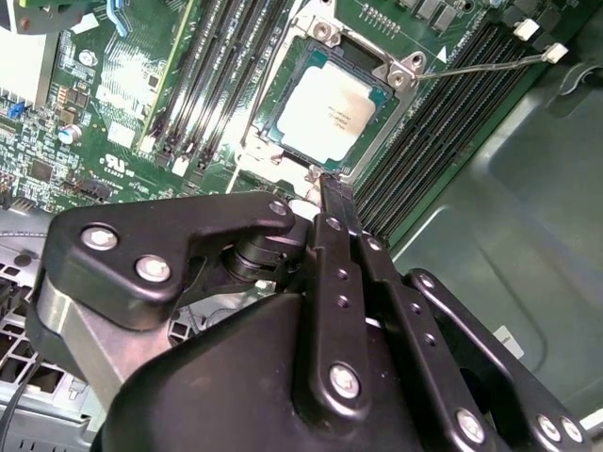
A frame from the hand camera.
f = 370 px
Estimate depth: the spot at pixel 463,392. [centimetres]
7.5 cm
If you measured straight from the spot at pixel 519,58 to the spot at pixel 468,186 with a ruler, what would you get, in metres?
0.071 m
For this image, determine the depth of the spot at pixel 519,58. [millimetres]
192 mm
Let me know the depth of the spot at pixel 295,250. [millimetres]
118 mm
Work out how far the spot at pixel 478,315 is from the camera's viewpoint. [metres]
0.174 m
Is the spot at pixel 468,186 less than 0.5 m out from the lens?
yes
